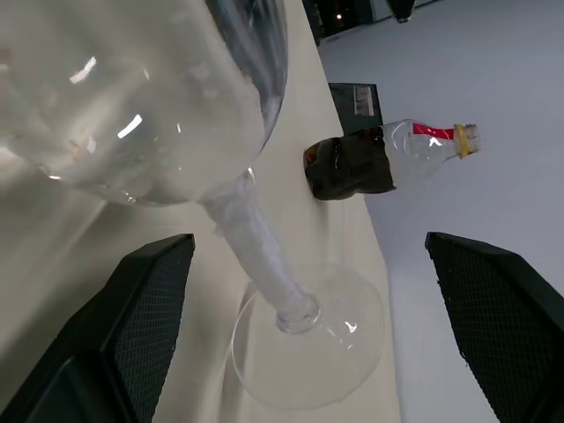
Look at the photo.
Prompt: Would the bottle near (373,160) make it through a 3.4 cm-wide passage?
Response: No.

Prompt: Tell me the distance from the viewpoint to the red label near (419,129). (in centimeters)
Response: 30.8 cm from the camera.

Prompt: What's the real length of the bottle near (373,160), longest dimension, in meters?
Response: Around 0.157 m long.

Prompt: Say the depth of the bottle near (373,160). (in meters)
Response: Depth: 0.319 m.

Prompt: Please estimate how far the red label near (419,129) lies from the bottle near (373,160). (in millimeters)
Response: Close to 48 mm.

